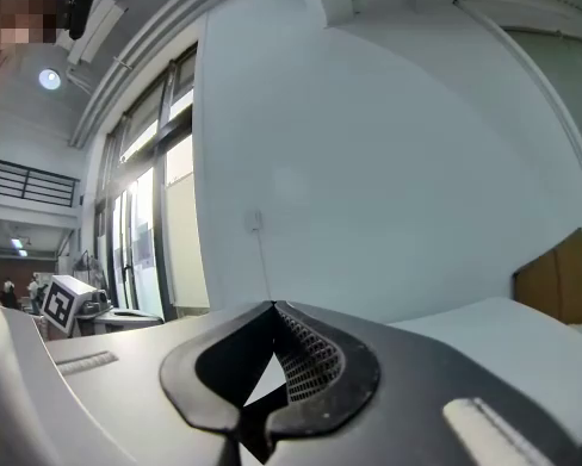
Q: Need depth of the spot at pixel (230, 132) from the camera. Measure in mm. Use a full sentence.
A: The spot at pixel (230, 132) lies at roughly 957 millimetres from the camera.
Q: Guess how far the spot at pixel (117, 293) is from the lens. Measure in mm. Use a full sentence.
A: The spot at pixel (117, 293) has a depth from the camera of 1903 millimetres.
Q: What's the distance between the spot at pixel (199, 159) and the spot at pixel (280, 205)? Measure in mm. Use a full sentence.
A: The vector from the spot at pixel (199, 159) to the spot at pixel (280, 205) has a length of 683 millimetres.
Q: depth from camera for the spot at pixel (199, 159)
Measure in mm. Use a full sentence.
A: From the viewpoint of this photo, the spot at pixel (199, 159) is 1026 millimetres away.
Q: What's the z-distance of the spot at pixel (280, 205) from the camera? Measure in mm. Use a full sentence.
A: The distance from the camera to the spot at pixel (280, 205) comes out to 832 millimetres.
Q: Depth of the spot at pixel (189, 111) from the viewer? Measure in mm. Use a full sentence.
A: The estimated depth of the spot at pixel (189, 111) from the camera is 1463 millimetres.
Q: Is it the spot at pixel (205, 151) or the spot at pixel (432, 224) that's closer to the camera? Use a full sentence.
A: The nearer to the camera, of the spot at pixel (205, 151) and the spot at pixel (432, 224), is the spot at pixel (432, 224).
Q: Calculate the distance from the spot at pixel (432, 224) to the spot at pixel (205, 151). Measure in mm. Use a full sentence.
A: The Euclidean distance from the spot at pixel (432, 224) to the spot at pixel (205, 151) measures 1283 millimetres.
